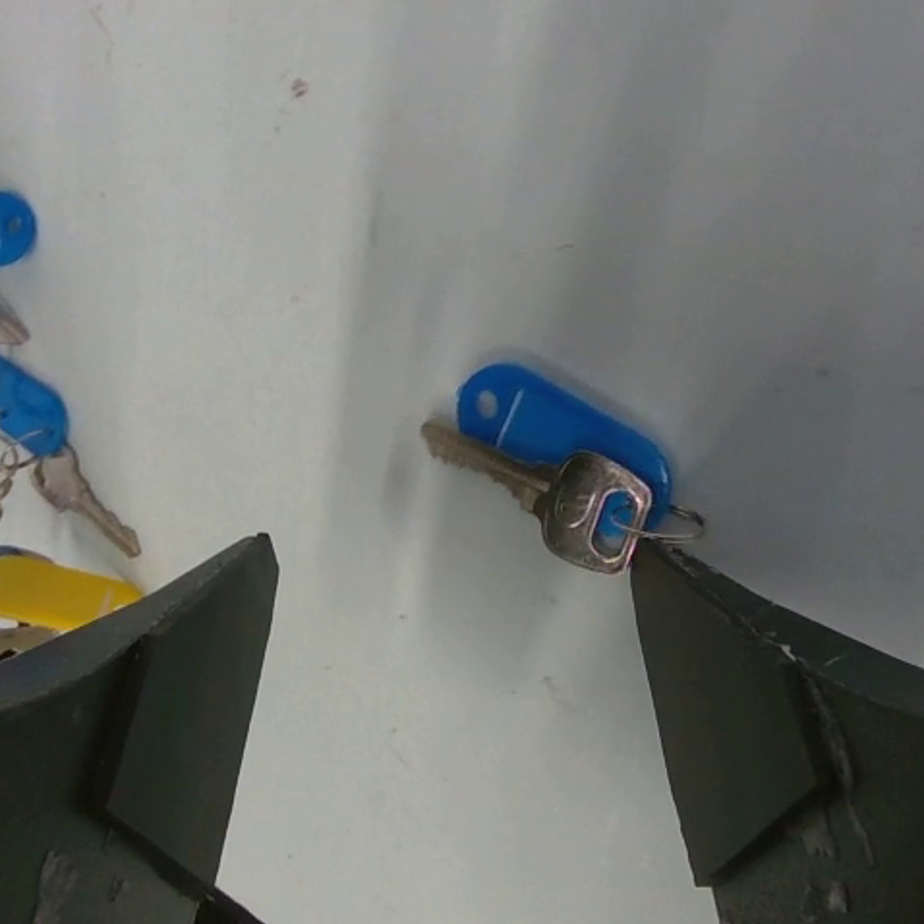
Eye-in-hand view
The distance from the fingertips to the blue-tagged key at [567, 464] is 1 inch.
